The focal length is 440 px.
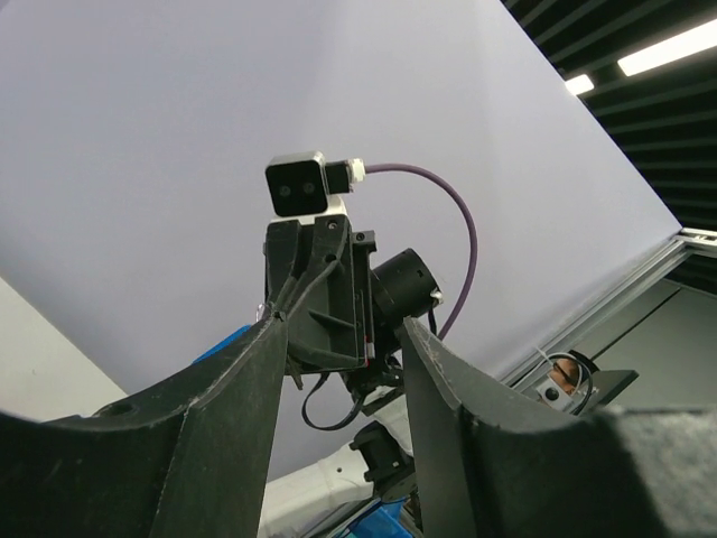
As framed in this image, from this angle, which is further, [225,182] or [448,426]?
[225,182]

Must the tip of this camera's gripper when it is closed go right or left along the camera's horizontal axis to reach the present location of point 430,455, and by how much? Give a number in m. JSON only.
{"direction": "right", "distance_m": 0.020}

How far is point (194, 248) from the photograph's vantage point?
2.553ft

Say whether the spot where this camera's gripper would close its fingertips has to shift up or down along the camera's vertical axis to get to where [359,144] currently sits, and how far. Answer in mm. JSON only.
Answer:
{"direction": "up", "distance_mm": 237}

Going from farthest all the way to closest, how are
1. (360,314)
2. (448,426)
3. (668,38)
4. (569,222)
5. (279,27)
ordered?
(668,38) > (569,222) > (279,27) > (360,314) > (448,426)

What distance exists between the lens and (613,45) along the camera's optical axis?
7.973 feet

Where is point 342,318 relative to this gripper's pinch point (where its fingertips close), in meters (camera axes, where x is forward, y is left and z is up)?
(0.124, 0.004, -0.011)

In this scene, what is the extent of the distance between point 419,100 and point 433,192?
0.15 meters

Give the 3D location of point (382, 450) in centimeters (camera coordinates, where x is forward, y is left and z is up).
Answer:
(58.2, -3.5, -23.3)

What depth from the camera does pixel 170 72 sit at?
2.383ft

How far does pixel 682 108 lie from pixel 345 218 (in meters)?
2.82

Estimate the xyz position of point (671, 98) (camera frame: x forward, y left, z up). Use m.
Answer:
(2.321, -1.683, 0.938)

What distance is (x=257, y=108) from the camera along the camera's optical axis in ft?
2.42

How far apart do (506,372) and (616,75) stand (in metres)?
2.50

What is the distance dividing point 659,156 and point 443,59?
9.113 ft

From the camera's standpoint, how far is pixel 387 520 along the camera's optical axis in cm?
107.9

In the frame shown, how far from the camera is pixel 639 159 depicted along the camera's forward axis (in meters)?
2.99

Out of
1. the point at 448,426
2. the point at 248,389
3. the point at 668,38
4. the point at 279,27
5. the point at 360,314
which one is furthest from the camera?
the point at 668,38

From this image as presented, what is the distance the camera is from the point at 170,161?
29.60 inches

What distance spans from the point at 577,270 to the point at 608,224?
0.10m

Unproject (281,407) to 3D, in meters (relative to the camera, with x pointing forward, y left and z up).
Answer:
(0.839, 0.142, -0.254)

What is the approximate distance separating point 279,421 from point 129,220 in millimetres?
461

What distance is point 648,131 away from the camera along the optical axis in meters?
2.72

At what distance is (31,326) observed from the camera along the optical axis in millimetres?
702

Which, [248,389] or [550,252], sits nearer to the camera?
[248,389]

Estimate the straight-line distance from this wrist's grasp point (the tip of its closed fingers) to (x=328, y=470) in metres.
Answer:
0.48
